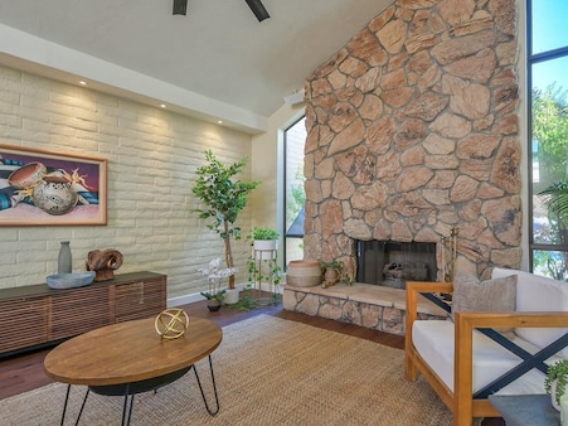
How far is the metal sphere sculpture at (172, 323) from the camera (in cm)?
189.5
